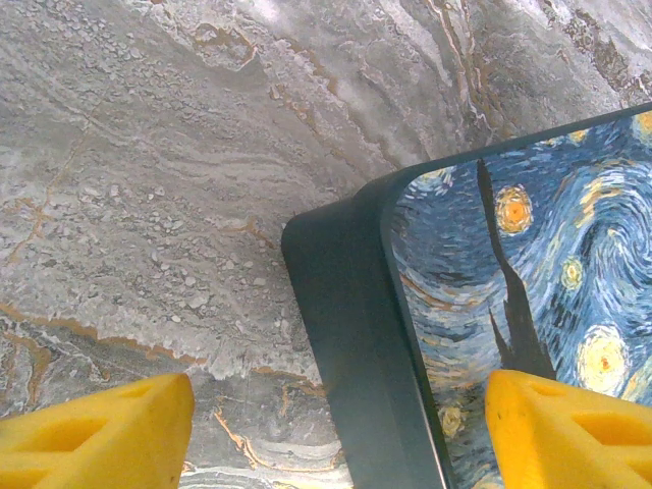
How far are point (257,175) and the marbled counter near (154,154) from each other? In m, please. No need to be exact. Just about 0.04m.
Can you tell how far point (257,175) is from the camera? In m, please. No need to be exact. 0.15m.
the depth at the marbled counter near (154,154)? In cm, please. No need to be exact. About 13cm.
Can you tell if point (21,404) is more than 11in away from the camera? no
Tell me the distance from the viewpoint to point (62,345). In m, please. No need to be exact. That's 0.12m.
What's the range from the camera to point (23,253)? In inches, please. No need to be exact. It's about 5in away.
